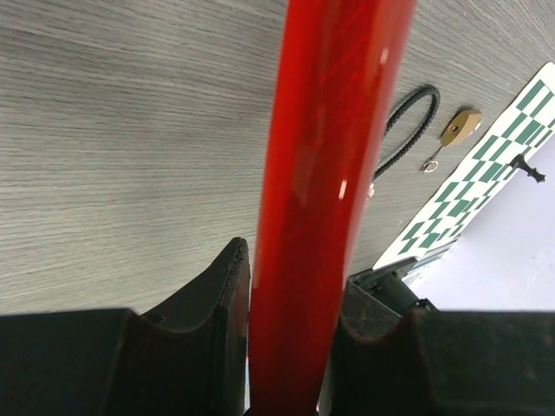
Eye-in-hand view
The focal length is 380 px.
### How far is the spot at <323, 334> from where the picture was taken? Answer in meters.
0.077m.

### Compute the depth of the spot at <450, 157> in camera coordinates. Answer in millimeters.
Looks like 411mm.

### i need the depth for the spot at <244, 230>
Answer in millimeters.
Looks like 265mm.

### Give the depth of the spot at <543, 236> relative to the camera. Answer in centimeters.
Somewhere near 70.3cm.

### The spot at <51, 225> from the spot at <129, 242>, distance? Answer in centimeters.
I get 4.3cm.

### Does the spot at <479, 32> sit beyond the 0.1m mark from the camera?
yes

